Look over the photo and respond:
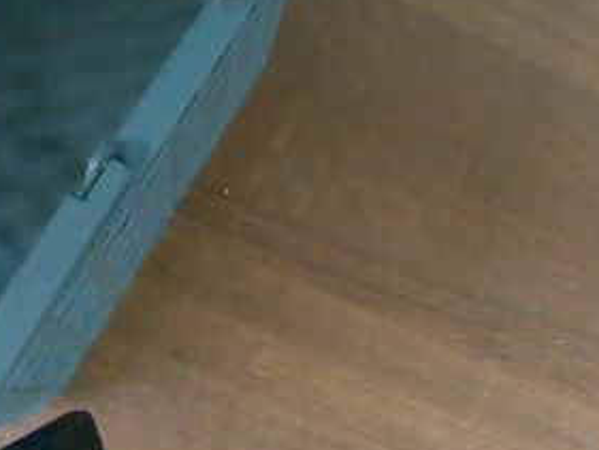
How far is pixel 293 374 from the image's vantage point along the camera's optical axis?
53.7 cm

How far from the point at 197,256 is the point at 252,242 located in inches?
1.67

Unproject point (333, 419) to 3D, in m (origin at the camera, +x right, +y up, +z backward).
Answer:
(0.027, -0.145, -0.529)

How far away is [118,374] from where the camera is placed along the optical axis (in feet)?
1.746

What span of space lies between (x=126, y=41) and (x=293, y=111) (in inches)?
5.47

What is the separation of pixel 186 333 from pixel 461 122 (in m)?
0.288

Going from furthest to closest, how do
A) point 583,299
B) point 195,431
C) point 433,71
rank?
1. point 433,71
2. point 583,299
3. point 195,431

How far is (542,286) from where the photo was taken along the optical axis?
0.566 metres

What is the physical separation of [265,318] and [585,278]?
0.272 m

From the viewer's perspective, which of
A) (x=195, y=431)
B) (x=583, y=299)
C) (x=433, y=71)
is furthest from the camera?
(x=433, y=71)

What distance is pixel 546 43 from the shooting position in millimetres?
633

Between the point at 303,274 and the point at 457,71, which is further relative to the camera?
the point at 457,71

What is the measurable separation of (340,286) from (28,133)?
0.255 metres

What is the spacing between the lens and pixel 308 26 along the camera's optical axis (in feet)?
2.036

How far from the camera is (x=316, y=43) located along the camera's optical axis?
616 millimetres

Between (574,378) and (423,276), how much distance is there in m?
0.153

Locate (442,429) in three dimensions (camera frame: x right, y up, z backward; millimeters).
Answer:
(111, -159, -530)

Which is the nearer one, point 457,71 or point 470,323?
point 470,323

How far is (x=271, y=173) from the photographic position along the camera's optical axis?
0.580m

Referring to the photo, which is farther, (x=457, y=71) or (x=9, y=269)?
(x=457, y=71)

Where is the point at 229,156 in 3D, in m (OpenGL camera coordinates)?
(-0.053, 0.055, -0.582)

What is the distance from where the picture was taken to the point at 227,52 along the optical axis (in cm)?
32.0

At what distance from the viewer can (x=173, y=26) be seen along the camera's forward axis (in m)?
0.591
